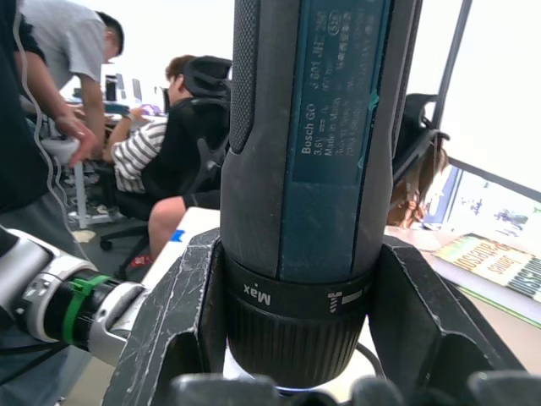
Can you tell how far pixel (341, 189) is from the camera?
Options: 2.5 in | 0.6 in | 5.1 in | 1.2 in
2.5 in
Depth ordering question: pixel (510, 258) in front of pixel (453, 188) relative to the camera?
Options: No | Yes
Yes
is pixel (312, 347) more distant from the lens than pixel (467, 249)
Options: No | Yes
No
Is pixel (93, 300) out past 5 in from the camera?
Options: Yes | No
Yes
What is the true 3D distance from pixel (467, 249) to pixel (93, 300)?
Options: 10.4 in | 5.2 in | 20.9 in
20.9 in
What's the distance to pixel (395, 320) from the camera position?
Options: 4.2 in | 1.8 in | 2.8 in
2.8 in
